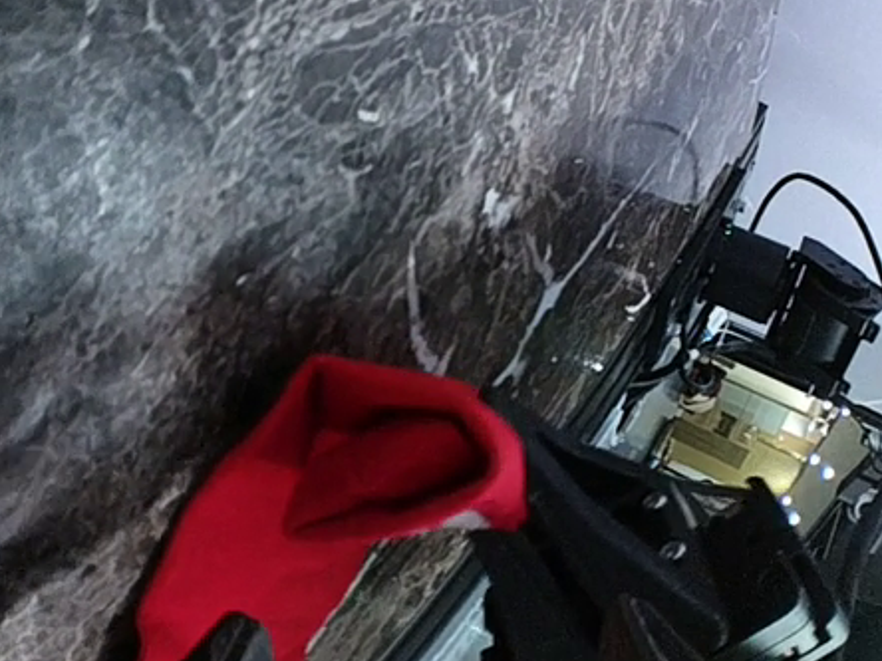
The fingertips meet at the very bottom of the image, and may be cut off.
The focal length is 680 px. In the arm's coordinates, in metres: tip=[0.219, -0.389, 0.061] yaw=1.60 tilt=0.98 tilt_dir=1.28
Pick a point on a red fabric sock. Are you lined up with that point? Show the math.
Red fabric sock: pixel (370, 455)
Spot straight below the gripper: (222, 489)
Gap right in the picture ~ 0.020 m
Gap up in the picture ~ 0.003 m
Picture right, in the arm's axes = (cos(yaw), sin(yaw)) = (cos(1.60), sin(1.60)) = (-0.029, 1.000)
Picture up, in the arm's axes = (-sin(yaw), cos(yaw)) = (-1.000, -0.029)
Move = gap right * picture right + gap up * picture up = 0.020 * (-0.029, 1.000) + 0.003 * (-1.000, -0.029) = (-0.004, 0.020) m
New position = tip + move = (0.219, -0.389) + (-0.004, 0.020) = (0.215, -0.369) m
Length of the move = sqrt((-0.004)**2 + 0.020**2) = 0.02040 m
Lined up (within 0.02 m)? 0.02040 >= 0.02, so no
